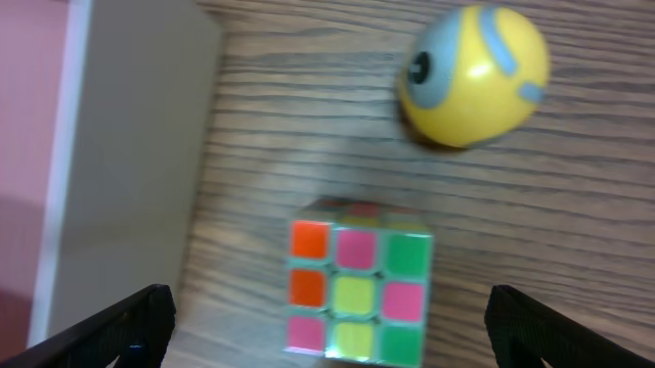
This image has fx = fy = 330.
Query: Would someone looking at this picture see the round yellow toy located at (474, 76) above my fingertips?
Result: yes
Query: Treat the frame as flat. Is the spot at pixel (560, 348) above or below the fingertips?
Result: below
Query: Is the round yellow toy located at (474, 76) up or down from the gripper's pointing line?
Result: up
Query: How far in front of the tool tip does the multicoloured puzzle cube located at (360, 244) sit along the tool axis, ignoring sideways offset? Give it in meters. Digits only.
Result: 0.03
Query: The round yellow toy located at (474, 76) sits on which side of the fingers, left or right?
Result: right
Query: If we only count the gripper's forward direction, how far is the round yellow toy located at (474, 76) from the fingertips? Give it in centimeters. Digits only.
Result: 5
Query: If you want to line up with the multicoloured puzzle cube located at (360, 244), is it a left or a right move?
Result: right
